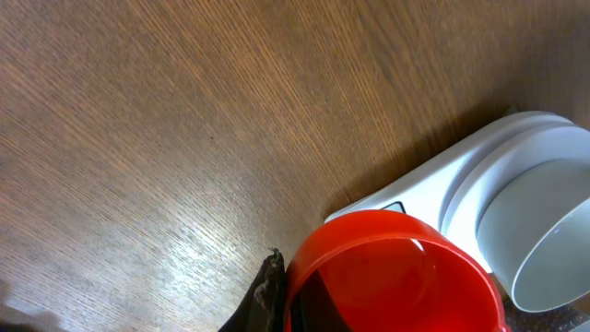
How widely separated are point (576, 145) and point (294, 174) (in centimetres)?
21.1

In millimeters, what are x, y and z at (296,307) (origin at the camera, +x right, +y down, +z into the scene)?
(0, 32, 67)

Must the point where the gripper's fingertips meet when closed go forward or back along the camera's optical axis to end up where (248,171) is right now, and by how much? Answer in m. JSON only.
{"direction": "forward", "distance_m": 0.108}

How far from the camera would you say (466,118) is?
0.23 m

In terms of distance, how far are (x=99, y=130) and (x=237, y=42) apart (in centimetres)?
9.2

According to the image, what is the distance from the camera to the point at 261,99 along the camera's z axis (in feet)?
0.60

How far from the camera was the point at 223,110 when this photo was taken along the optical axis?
180mm

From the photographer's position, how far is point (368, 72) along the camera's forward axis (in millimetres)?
194

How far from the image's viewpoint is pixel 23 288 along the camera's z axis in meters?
0.20

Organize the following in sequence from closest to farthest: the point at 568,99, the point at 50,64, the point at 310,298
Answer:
1. the point at 310,298
2. the point at 50,64
3. the point at 568,99

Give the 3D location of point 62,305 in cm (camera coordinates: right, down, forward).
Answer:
(-16.8, 10.0, 21.3)

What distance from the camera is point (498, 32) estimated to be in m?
0.21

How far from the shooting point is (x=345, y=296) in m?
0.10

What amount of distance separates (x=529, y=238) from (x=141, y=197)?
0.811ft

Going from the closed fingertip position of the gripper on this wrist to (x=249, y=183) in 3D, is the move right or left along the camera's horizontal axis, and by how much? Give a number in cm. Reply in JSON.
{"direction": "left", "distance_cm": 3.1}

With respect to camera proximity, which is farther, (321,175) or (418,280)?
(321,175)

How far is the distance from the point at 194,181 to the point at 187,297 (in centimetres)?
10.9

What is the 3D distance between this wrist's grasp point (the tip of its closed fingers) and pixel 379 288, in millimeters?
31

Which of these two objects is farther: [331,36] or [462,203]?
[462,203]

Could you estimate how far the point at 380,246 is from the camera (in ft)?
0.32

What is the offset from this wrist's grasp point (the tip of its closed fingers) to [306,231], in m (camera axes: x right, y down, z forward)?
(0.010, 0.019, 0.147)

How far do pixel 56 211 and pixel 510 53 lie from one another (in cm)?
32.5

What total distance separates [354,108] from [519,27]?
13.2 cm

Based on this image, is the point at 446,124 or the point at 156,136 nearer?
the point at 156,136

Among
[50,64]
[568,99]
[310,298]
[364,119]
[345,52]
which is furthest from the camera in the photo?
[568,99]

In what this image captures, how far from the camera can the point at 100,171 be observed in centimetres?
17.7

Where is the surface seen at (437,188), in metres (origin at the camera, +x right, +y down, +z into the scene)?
(0.107, 0.017, 0.225)
